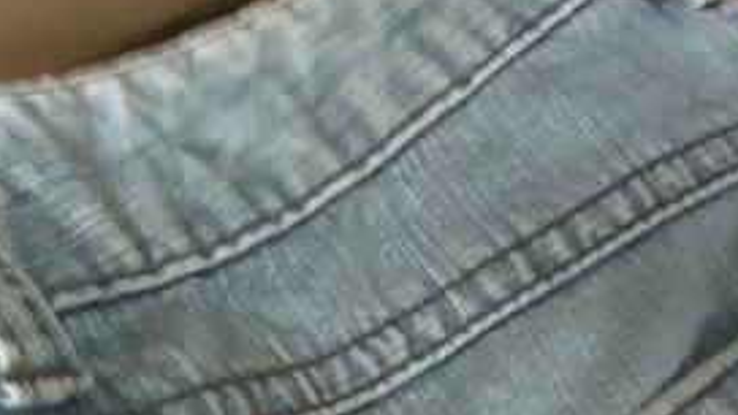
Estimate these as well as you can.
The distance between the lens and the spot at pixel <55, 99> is 14.1 cm.
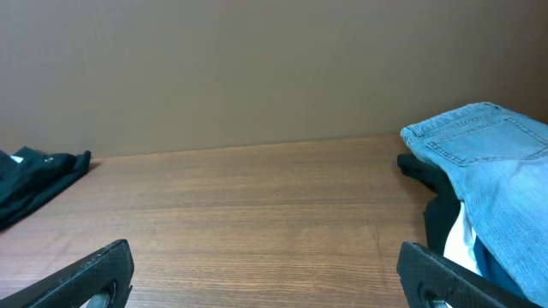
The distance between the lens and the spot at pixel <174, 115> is 62.6 cm.
